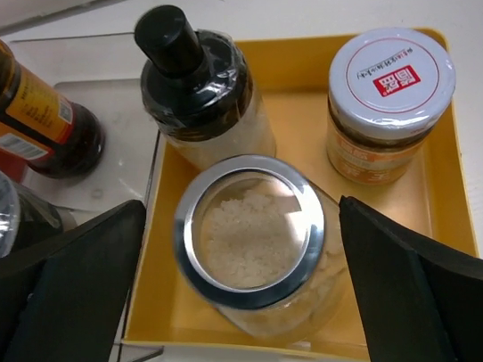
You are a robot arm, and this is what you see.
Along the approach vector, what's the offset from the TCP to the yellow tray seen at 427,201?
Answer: Around 52 millimeters to go.
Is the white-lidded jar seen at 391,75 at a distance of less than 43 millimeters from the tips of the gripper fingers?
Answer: No
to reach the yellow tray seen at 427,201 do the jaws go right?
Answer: Yes
